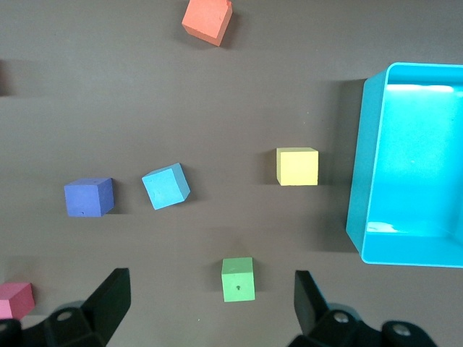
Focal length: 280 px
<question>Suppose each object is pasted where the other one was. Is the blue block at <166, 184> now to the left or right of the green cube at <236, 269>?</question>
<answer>Right</answer>
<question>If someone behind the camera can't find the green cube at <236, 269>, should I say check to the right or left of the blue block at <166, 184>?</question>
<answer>Right</answer>
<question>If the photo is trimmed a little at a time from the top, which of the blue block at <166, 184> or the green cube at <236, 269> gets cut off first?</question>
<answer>The blue block</answer>
